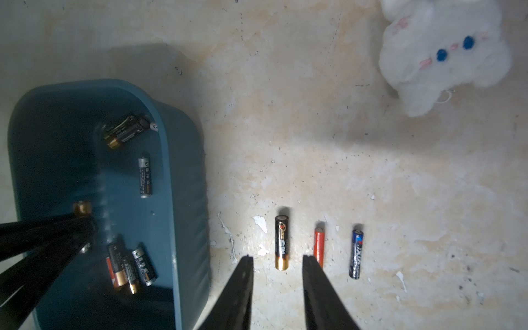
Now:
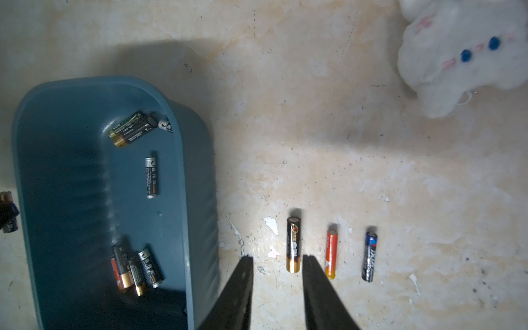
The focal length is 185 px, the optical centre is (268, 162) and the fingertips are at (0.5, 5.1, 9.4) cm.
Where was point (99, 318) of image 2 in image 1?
[94, 315]
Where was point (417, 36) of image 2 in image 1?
[394, 37]
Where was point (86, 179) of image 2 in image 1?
[82, 180]
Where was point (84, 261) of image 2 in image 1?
[80, 260]
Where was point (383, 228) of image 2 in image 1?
[370, 226]
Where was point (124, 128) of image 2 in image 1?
[117, 129]
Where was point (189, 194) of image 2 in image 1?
[176, 192]
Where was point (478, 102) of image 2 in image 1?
[460, 101]
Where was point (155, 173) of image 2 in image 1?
[149, 173]
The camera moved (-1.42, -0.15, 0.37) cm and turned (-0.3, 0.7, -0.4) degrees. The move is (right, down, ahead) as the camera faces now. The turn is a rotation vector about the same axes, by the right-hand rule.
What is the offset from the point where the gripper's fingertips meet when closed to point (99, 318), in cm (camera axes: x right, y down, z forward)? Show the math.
Same point in image 1: (94, 315)
Lens distortion: small
With the camera's turn undone = (94, 315) rotated by (0.3, -0.7, 0.4) degrees = (89, 314)
Disparity in x = 89 - 99 = -10 px
Pixels from centre = 89 - 268 = -179 px
Depth = (focal length · move right - pixels from centre · move ahead) / disparity = (185 · (-1.42) - (-179) · 0.37) / (-10) = (-262.7 - (-66.23)) / (-10) = -196.47 / (-10) = 19.6 cm
Right of the camera ≈ -18.0 cm
Down from the camera ≈ 15.4 cm
From the fingertips = (right, down, depth) - fingertips = (-18.0, 15.4, 19.6) - (0.5, 5.1, 9.4) = (-18.5, 10.3, 10.2) cm
Would closing now pinch that exact spot? no
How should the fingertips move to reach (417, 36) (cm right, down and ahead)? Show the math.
Same point in image 1: (394, 37)
Lens distortion: small
With the camera's turn undone = (394, 37) rotated by (0.3, -0.7, 0.4) degrees = (392, 37)
Disparity in x = 392 - 417 = -25 px
Pixels from centre = 392 - 268 = 124 px
Depth = (focal length · move right - pixels from centre · move ahead) / disparity = (185 · (-1.42) - 124 · 0.37) / (-25) = (-262.7 - 45.88) / (-25) = -308.58 / (-25) = 12.3 cm
Right of the camera ≈ 9.9 cm
Down from the camera ≈ -7.8 cm
From the fingertips = (right, down, depth) - fingertips = (9.9, -7.8, 12.3) - (0.5, 5.1, 9.4) = (9.4, -12.9, 2.9) cm
Would closing now pinch that exact spot? no
